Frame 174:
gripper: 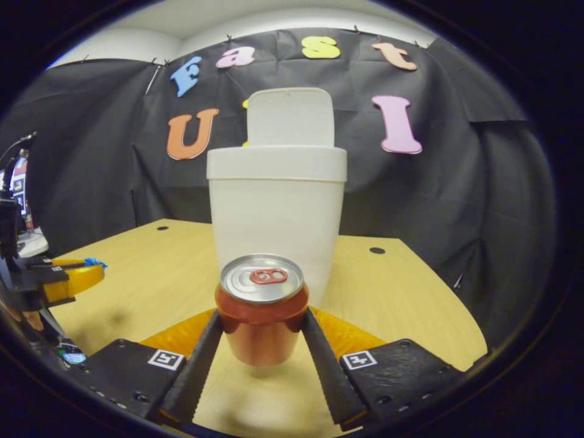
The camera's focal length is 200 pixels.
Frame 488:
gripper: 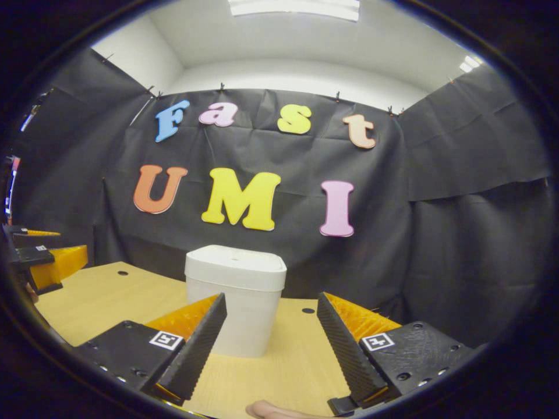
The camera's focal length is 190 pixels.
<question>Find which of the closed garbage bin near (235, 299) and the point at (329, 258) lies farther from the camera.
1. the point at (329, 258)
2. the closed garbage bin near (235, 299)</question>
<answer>1</answer>
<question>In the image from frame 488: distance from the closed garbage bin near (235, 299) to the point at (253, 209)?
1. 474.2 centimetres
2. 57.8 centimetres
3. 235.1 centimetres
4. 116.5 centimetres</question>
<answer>2</answer>
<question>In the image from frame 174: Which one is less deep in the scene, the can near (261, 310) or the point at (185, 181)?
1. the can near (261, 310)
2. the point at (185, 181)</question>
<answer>1</answer>
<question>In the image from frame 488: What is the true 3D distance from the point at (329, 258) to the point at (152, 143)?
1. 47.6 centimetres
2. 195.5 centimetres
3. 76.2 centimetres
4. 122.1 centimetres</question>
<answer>4</answer>
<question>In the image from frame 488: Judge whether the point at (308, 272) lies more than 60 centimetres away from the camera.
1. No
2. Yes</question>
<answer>2</answer>
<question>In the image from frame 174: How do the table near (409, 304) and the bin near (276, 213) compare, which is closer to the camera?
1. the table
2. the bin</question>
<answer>2</answer>
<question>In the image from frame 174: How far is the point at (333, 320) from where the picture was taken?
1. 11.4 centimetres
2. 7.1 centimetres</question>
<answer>1</answer>
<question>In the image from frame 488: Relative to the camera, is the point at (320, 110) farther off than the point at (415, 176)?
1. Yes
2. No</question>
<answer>1</answer>
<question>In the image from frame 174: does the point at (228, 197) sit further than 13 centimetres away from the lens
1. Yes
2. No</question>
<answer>1</answer>
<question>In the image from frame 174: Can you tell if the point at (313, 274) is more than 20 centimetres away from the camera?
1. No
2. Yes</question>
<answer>2</answer>
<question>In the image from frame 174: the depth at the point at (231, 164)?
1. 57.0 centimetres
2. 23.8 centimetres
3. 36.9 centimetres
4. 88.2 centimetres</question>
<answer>2</answer>
